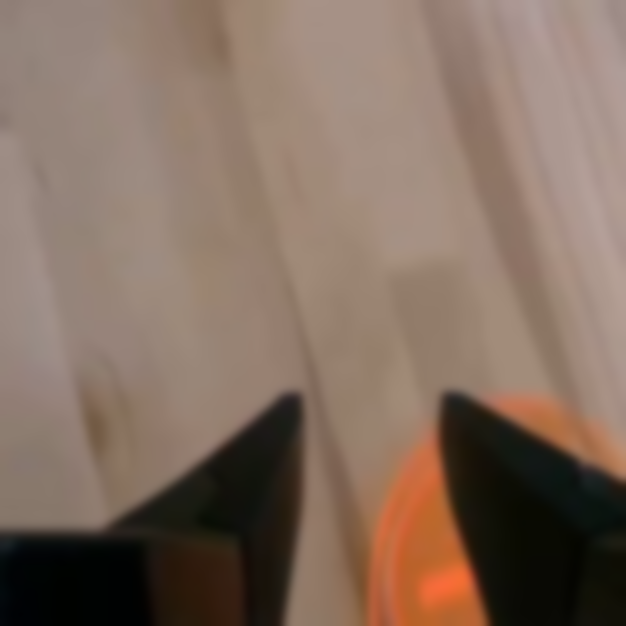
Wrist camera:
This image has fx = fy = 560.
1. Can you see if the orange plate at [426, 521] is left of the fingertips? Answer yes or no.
No
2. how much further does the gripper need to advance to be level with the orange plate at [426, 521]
4.3 inches
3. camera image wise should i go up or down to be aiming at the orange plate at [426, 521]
Down
